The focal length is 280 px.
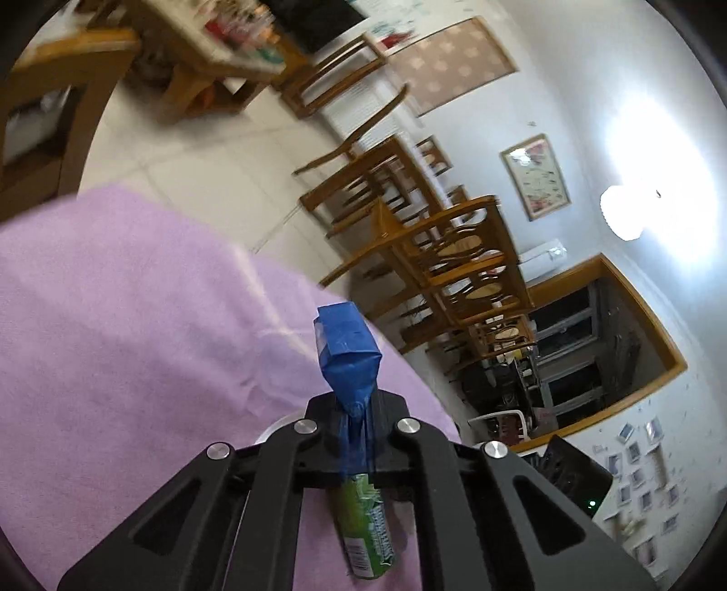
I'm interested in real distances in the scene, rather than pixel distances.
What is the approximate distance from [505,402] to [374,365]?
12.583ft

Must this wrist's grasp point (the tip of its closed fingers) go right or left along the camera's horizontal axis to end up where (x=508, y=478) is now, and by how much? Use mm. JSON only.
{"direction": "right", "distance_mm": 41}

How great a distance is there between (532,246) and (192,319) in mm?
4007

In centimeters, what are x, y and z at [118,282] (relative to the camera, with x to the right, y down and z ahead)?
(-9.0, -0.8, 7.8)

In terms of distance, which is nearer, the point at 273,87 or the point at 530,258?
the point at 273,87

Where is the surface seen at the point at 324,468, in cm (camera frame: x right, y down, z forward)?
(-0.9, 4.7, 7.1)

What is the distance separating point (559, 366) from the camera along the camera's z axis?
4.106m

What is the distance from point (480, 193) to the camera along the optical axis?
2964mm

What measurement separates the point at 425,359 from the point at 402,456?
2.474m

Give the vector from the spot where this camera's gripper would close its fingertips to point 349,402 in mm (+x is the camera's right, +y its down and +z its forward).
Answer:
(-2, -2, -39)

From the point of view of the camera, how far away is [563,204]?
8.926ft

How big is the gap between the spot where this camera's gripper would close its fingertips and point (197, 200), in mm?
1214

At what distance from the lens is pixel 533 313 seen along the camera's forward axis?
3772 mm

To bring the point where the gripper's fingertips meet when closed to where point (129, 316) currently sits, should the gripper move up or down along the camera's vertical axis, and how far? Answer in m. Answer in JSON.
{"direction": "up", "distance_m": 0.030}

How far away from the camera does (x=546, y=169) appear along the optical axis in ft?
8.350

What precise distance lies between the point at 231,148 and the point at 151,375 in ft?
5.485

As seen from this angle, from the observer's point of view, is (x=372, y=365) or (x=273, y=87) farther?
(x=273, y=87)

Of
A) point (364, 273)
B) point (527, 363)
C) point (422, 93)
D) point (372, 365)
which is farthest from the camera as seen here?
point (527, 363)

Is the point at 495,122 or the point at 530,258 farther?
the point at 530,258

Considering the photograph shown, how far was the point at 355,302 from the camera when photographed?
1785 mm

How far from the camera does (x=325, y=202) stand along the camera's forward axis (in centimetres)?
201.6

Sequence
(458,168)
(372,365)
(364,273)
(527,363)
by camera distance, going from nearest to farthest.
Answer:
(372,365)
(364,273)
(458,168)
(527,363)

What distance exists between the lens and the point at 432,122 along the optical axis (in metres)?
2.584

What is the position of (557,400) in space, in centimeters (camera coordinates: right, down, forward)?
(395.1, 187.4, 422.5)

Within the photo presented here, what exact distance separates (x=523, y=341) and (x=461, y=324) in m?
1.151

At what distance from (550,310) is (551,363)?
4.028ft

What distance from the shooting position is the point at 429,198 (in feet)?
5.104
